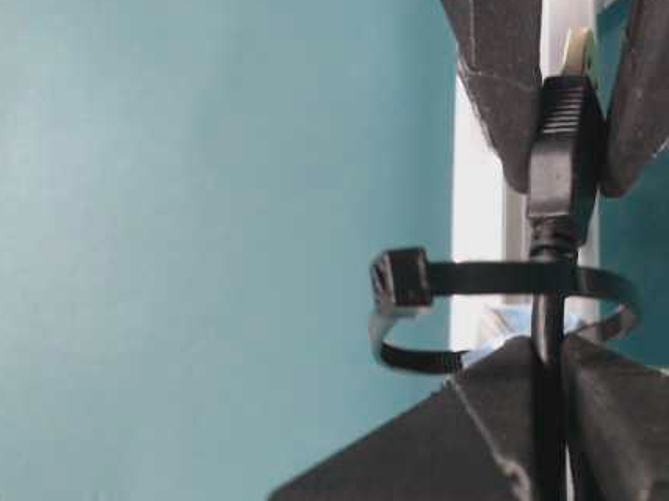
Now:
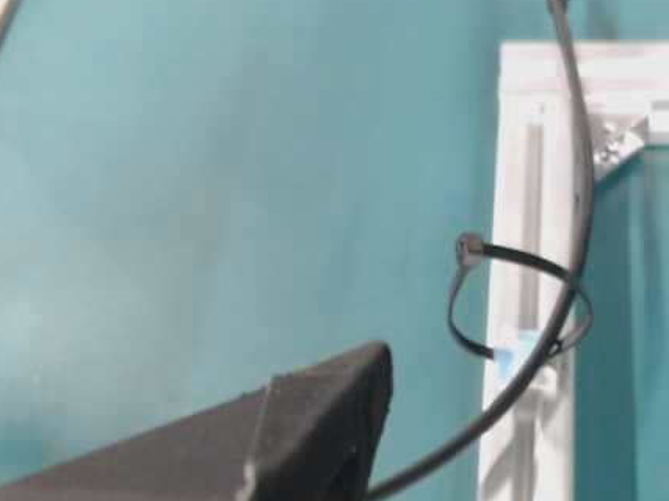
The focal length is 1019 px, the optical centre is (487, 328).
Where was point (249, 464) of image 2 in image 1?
on the gripper
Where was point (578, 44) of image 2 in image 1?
out of view
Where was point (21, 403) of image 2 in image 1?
out of view
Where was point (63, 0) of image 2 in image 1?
out of view
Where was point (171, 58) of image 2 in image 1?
out of view
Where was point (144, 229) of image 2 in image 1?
out of view
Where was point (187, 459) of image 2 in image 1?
on the gripper
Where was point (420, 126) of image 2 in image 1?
out of view
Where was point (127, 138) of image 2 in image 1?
out of view
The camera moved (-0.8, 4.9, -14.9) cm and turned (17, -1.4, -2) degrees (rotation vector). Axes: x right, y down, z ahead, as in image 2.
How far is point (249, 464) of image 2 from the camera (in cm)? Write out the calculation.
Match in image 1: it moves with the camera, so can't triangulate
Depth by eye ~ 8.7 cm
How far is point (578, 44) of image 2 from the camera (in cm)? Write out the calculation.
Match in image 1: out of view, so can't triangulate
Depth by eye ~ 40.5 cm
